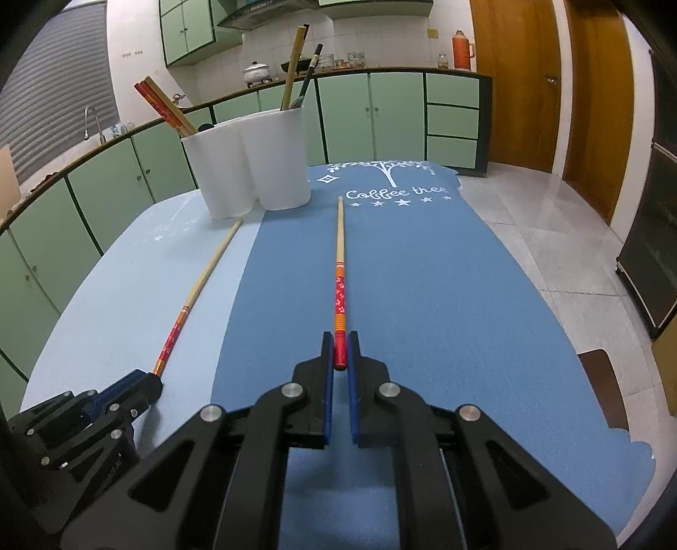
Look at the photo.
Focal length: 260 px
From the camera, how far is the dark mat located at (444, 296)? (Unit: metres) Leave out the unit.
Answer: 0.179
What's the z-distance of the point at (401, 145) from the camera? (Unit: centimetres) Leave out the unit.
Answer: 163.4
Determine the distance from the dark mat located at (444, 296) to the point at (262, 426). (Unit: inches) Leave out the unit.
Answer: 6.1
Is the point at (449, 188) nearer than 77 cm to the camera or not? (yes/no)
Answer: Yes
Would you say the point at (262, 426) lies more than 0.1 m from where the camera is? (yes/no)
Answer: No
